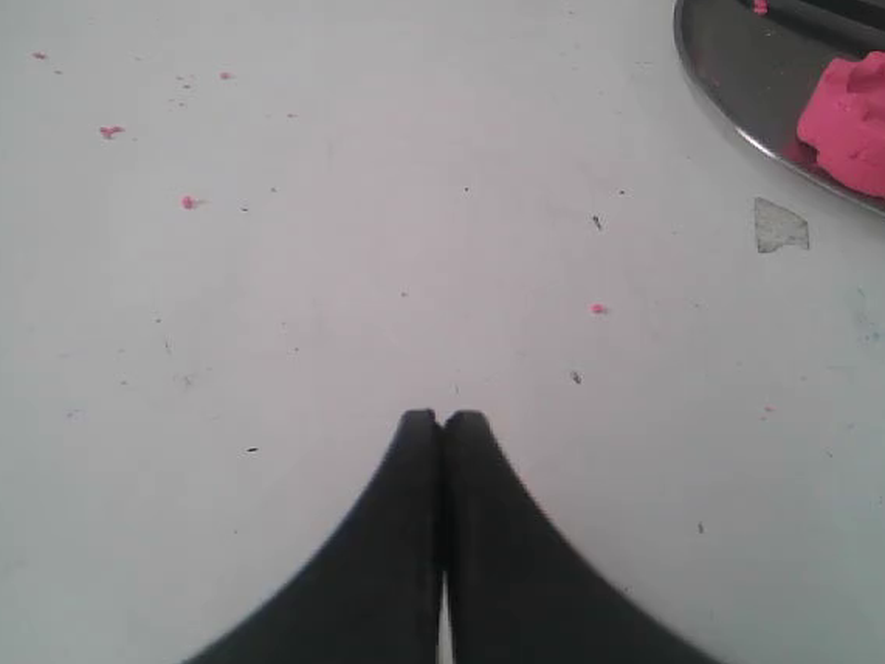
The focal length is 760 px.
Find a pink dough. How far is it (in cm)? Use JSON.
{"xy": [871, 126], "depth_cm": 30.3}
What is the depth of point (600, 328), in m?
0.27
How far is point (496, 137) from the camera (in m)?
0.34
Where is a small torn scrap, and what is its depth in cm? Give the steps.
Pixel: (781, 227)
Endpoints: (755, 226), (806, 221)
Size in pixels = √((806 - 755)² + (226 - 221)²) = 51 px
Physical size ≈ 2.1 cm
Distance from the camera = focal length × physical size / size in pixels = 760 × 2.1 / 51 = 31.3 cm
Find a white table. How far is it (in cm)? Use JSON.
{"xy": [189, 200], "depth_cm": 30.7}
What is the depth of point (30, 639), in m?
0.20
